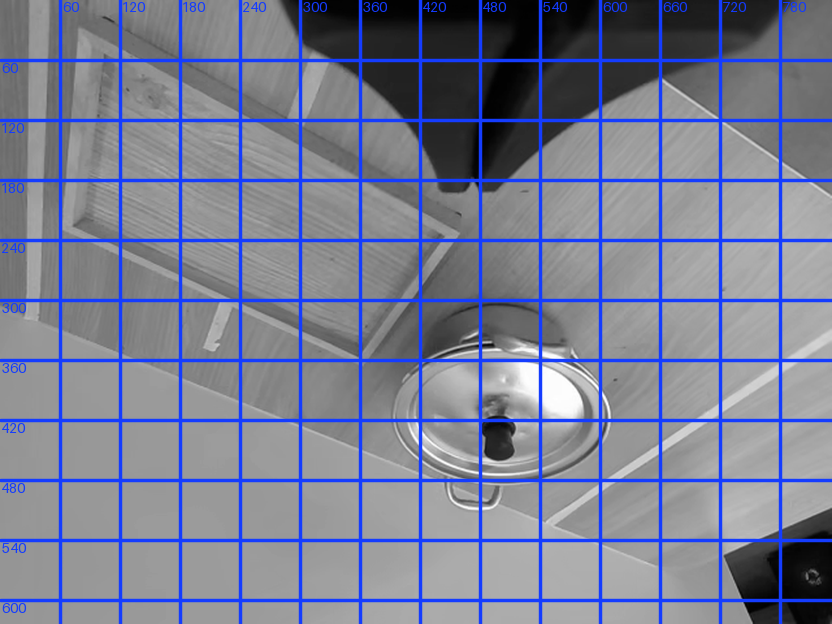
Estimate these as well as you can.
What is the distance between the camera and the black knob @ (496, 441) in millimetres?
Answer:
Roughly 377 mm.
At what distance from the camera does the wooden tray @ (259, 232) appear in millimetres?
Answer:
Roughly 385 mm.
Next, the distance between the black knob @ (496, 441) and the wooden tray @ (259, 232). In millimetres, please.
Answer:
Roughly 240 mm.
